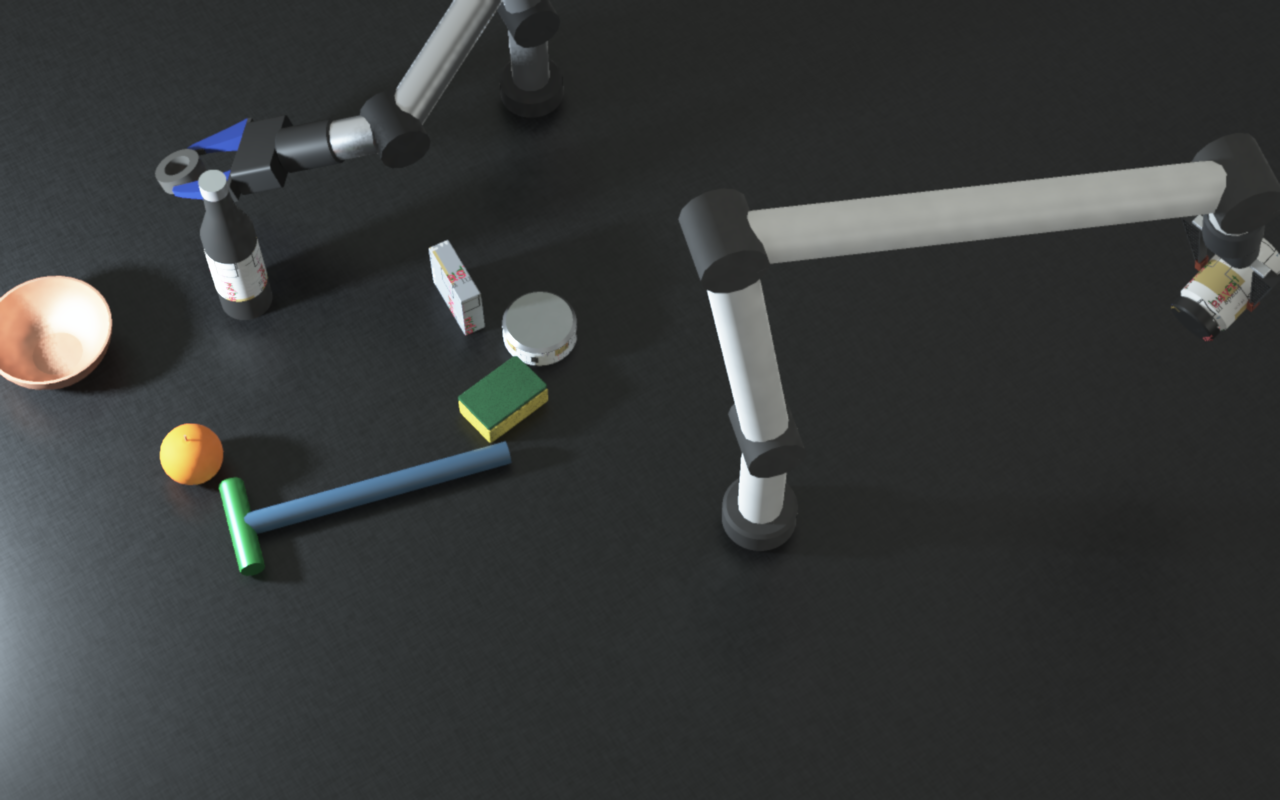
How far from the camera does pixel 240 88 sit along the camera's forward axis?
266.2cm

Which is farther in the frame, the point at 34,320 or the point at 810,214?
the point at 34,320

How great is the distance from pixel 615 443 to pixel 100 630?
0.597 metres

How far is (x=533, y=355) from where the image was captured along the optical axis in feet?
7.973

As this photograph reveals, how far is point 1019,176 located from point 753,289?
789mm

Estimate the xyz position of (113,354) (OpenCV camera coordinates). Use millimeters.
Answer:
(-608, -53, 2463)

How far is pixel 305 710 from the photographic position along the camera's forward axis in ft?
7.342

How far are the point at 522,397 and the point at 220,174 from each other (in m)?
0.411

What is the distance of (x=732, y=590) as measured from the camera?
230.7 centimetres

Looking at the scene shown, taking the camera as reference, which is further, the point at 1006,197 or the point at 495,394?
the point at 495,394

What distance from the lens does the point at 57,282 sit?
2.456 meters

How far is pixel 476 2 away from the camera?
2394 mm

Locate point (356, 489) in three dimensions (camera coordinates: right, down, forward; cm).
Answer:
(-31.2, 9.8, 234.3)

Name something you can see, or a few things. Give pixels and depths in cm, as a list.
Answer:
- jar [1219, 294]: 216.5 cm
- bowl [52, 332]: 247.4 cm

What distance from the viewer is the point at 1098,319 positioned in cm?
248.3

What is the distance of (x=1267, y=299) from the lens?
2.497m

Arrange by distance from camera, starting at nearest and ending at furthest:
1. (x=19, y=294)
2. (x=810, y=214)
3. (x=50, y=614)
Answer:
1. (x=810, y=214)
2. (x=50, y=614)
3. (x=19, y=294)

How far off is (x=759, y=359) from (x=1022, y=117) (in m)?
0.787
